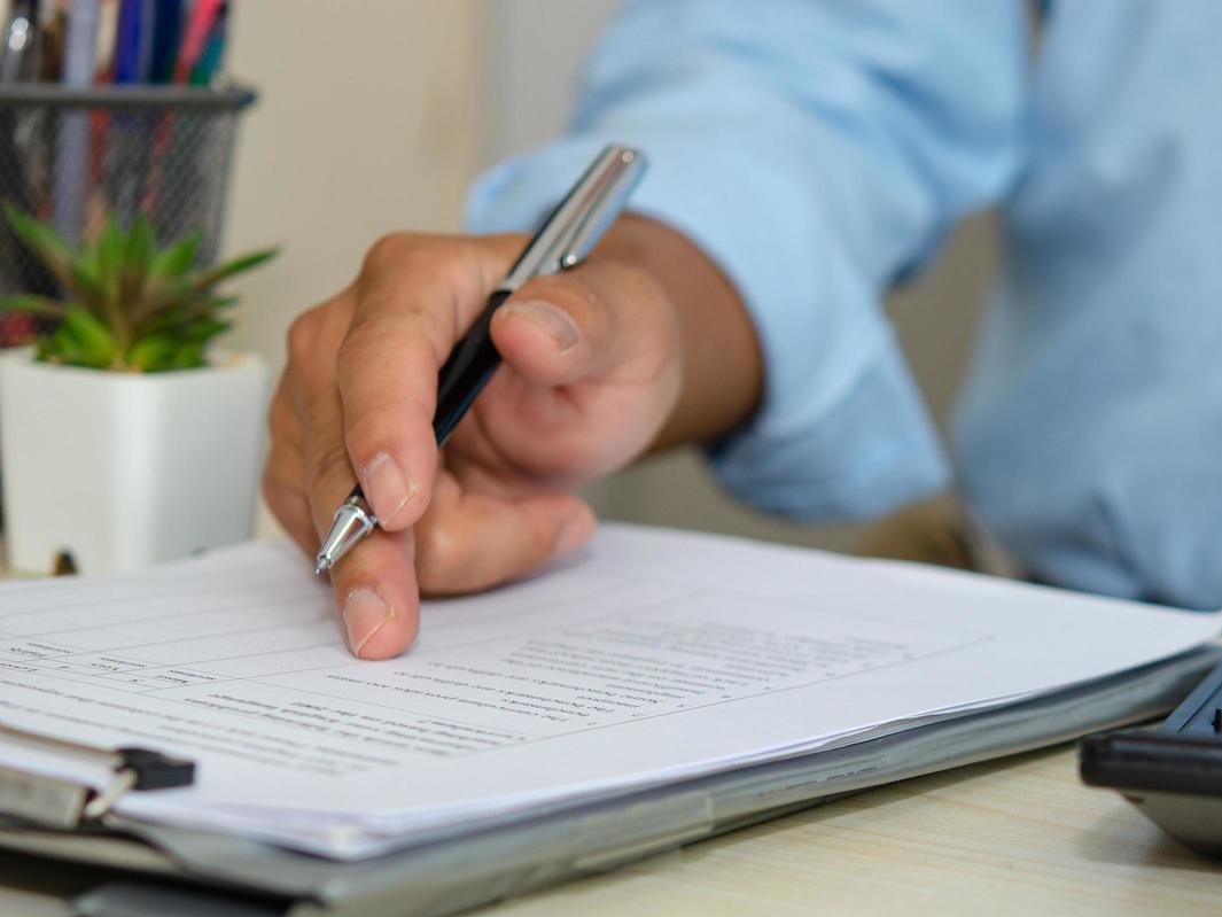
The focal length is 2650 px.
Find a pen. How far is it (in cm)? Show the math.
Location: (476, 342)
Edge pixels: (317, 573), (632, 148)
Size in the image = sqrt((632 - 317)^2 + (573 - 148)^2) = 529 px
Actual size: about 12.5 cm
Depth = focal length * actual size / size in the image = 2650 * 12.5 / 529 = 62.6 cm
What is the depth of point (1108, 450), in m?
0.85
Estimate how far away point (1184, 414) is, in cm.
83.1
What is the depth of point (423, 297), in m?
0.60
